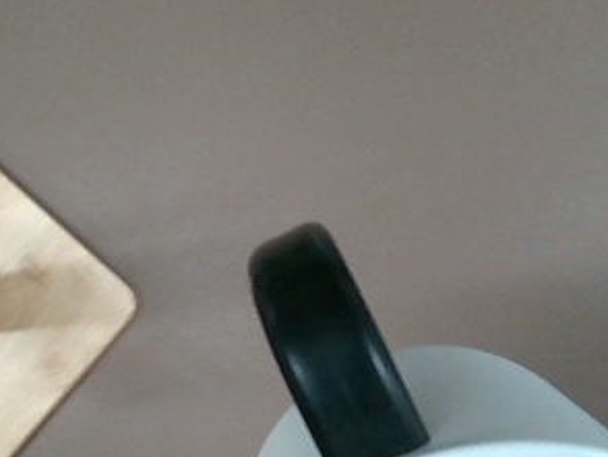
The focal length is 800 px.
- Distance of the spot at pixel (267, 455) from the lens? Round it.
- 0.19 m.
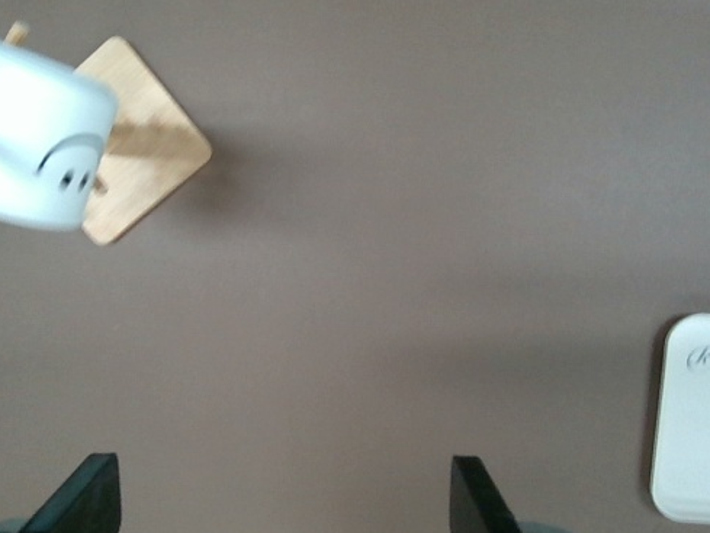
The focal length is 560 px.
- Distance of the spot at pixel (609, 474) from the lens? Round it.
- 0.62 m.
